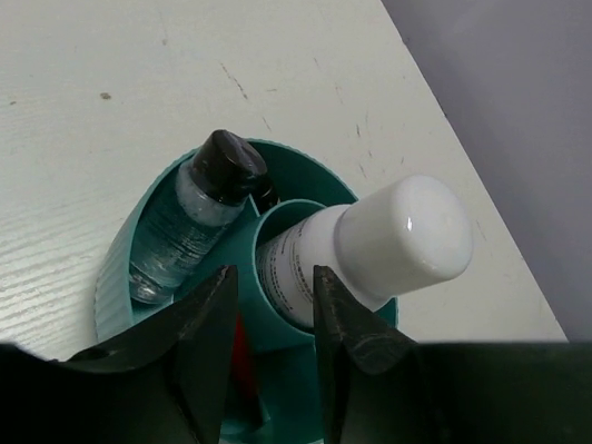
* **distance the teal cup seen at [109, 276] to the spot at [428, 273]:** 5.2 inches
* **nearer the camera, the spot at [526, 183] or the teal cup seen at [109, 276]:** The teal cup seen at [109, 276]
* **the spot at [539, 174] z-depth:** 20.6 inches
* **the spot at [428, 273] camera distance:** 5.1 inches
* **camera-to-spot at [68, 353] distance:** 9.0 inches
